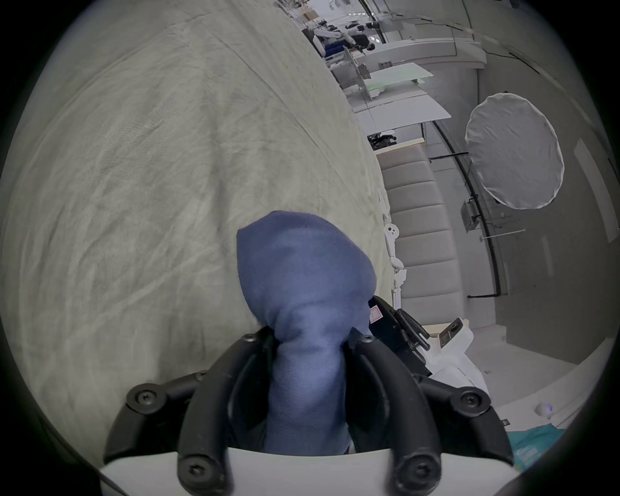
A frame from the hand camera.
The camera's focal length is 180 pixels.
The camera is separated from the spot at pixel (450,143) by 5.43 metres.
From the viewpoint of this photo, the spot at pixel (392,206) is 0.99 metres away.
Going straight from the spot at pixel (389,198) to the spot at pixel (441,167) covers 7.94 metres.
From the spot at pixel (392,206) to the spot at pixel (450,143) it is 8.22 metres.
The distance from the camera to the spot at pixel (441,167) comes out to 6.12 metres.
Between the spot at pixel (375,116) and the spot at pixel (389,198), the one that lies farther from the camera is the spot at pixel (375,116).
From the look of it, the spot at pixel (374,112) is 2.53 metres from the camera.
